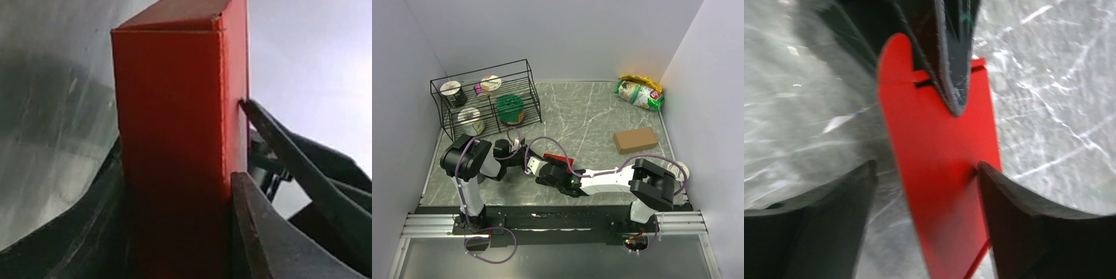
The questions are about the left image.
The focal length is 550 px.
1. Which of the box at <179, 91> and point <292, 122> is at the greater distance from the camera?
point <292, 122>
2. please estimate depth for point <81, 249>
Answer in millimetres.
90
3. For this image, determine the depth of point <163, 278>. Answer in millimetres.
137
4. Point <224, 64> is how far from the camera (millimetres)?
113
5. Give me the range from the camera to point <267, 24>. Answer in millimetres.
778
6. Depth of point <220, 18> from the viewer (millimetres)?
112
